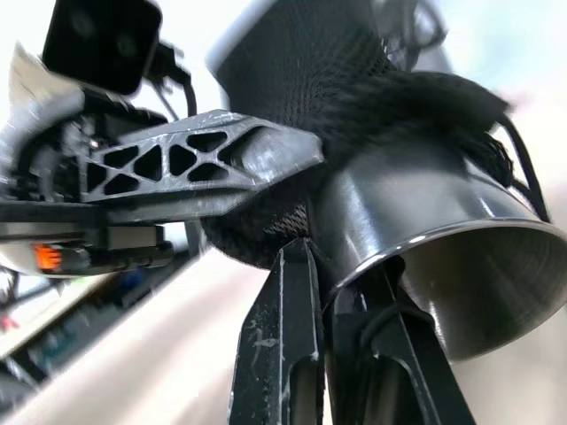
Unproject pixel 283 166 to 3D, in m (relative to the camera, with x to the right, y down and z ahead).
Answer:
(0.000, -0.011, 0.081)

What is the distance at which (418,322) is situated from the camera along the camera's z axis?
0.062m

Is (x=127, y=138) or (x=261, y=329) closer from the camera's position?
(x=261, y=329)

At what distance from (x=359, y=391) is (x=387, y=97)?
0.207 ft

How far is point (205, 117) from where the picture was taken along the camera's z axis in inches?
3.57

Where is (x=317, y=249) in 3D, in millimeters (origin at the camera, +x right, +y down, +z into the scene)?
(8, 8, 78)

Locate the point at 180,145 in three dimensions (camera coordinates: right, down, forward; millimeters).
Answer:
(-26, -18, 89)

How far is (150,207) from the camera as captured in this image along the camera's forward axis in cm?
9.6

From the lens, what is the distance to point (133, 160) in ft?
0.320

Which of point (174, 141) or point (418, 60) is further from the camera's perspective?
point (418, 60)

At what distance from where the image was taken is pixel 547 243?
7.5 centimetres

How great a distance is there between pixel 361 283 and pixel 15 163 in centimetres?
12.5

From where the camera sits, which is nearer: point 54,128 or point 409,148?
point 409,148

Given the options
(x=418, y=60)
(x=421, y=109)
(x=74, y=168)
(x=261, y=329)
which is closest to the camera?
(x=261, y=329)

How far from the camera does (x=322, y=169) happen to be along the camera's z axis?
8.3 centimetres

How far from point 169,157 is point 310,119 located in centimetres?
3.8

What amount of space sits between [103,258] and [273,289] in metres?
0.069

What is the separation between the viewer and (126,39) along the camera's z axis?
0.460ft

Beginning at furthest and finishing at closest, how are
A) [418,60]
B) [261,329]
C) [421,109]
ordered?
[418,60] → [421,109] → [261,329]

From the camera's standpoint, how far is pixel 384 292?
67 mm

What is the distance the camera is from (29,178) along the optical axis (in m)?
0.118

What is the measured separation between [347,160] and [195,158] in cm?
3.9

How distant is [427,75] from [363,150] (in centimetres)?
2.5
